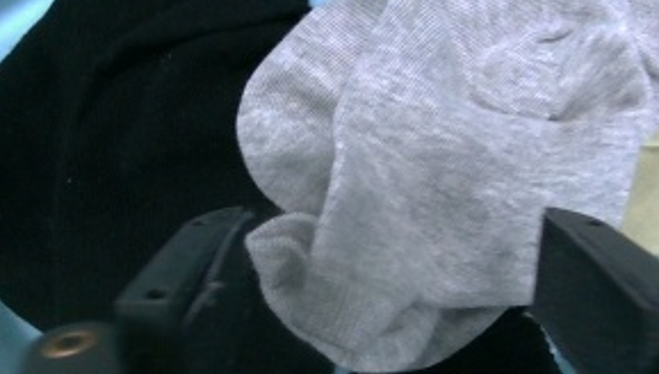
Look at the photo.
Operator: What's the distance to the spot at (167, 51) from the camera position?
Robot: Close to 13 cm.
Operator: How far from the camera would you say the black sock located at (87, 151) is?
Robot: Estimated at 13 cm.
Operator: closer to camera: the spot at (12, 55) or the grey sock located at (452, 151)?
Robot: The grey sock located at (452, 151) is nearer.
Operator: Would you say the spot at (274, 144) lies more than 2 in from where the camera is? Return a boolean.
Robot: true
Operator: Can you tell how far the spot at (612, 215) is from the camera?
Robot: 11 cm, roughly.
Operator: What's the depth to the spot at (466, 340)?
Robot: About 14 cm from the camera.
